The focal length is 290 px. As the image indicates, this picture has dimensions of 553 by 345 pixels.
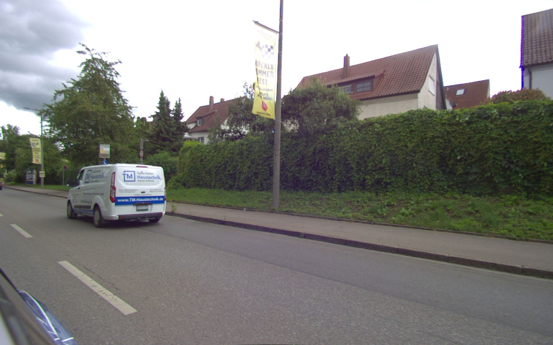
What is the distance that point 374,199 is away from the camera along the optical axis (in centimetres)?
1049

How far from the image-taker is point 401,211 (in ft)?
30.6

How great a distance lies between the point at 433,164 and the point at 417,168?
1.70 ft

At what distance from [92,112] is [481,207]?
30651mm

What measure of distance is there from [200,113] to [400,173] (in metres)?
37.4

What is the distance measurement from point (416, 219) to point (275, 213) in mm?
5131

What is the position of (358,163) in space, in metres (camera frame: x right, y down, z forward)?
(3.50, -0.32, 11.65)

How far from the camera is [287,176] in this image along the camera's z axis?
45.3 feet

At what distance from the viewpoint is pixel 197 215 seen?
11.0 metres

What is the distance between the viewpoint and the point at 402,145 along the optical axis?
1046 centimetres

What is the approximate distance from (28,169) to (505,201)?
213 ft

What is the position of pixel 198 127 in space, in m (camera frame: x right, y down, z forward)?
(-10.09, -5.87, 39.19)

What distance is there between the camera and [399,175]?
419 inches

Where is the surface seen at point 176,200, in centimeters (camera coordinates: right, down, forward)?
(-294, 88, 887)

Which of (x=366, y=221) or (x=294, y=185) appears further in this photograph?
(x=294, y=185)

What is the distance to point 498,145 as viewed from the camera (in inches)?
347

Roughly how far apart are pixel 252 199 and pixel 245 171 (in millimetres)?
2355

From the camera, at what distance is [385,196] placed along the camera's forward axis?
10.5m

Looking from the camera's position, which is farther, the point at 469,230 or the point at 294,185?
the point at 294,185

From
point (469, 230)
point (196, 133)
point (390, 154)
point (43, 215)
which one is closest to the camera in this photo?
point (469, 230)

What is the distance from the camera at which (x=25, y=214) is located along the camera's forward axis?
1177 cm

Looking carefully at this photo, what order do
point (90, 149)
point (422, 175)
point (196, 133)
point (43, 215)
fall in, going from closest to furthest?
point (422, 175) → point (43, 215) → point (90, 149) → point (196, 133)

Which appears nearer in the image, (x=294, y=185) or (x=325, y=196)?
(x=325, y=196)
